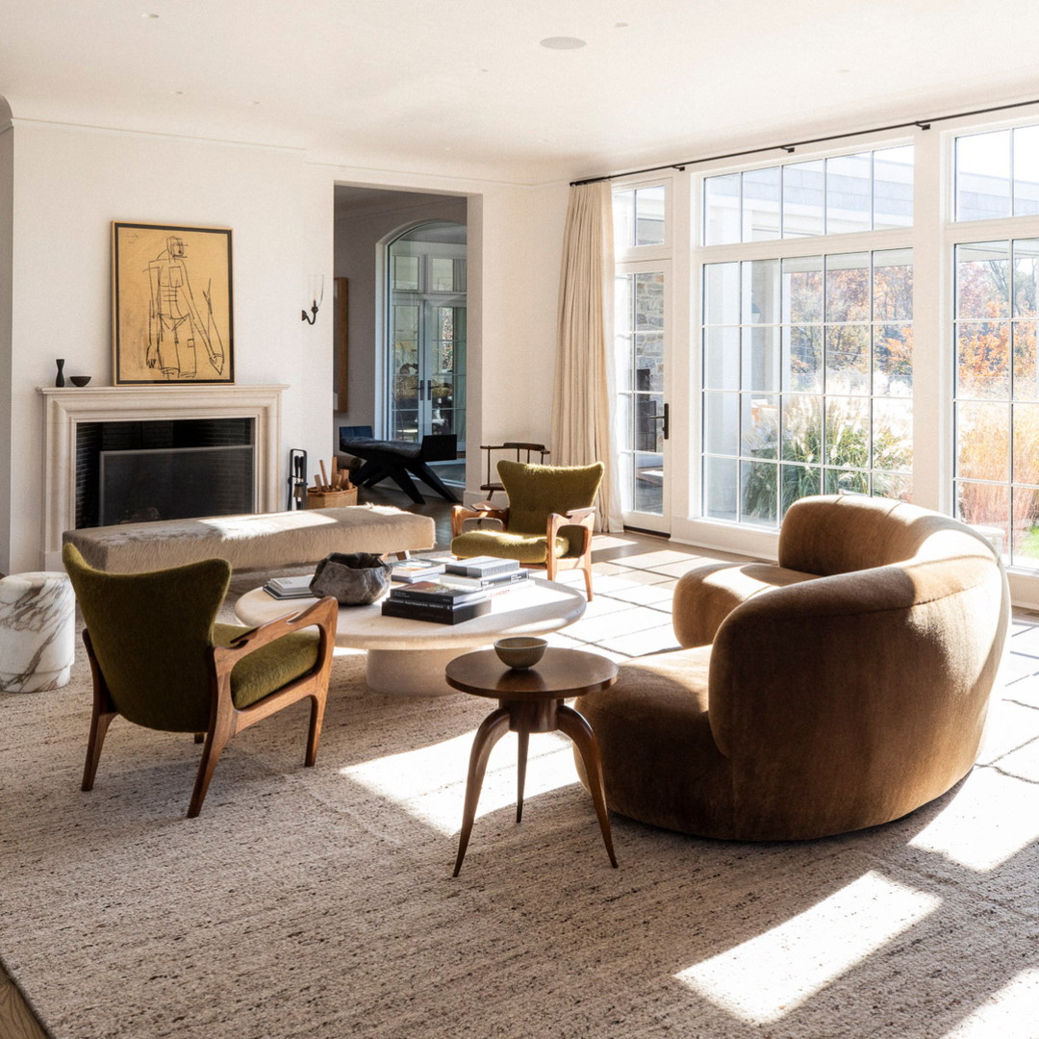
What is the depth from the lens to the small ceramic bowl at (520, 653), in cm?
312.1
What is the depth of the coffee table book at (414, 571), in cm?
475.4
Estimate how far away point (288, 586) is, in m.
4.473
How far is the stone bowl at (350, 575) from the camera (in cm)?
438.7
